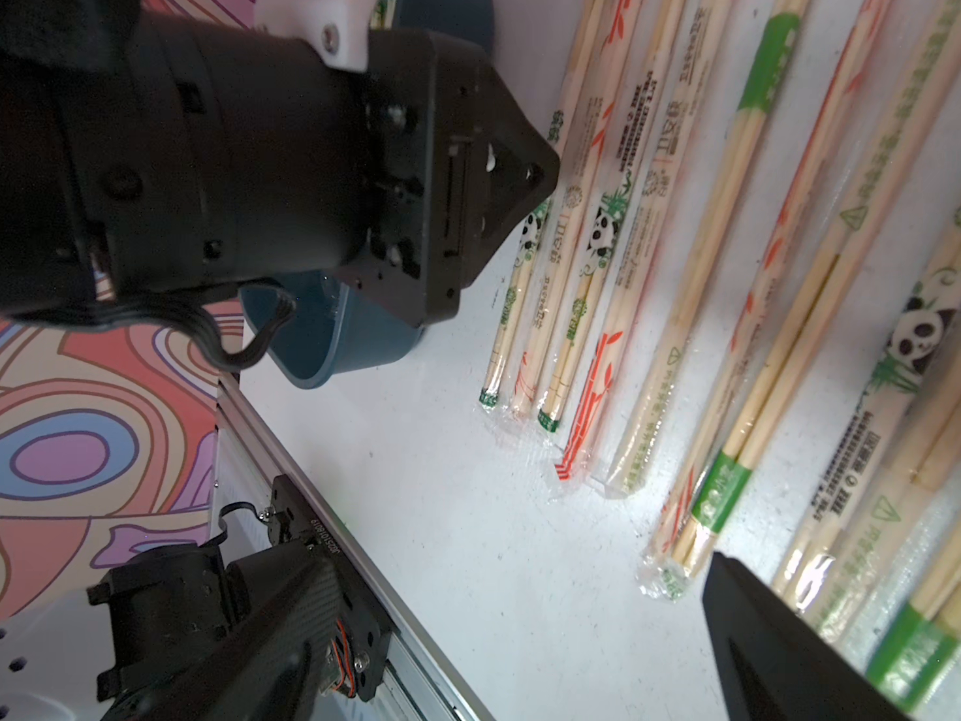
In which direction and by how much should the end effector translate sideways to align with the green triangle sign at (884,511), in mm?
It comes to 106 mm right.
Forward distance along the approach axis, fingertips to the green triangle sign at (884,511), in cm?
Close to 3.4 cm.
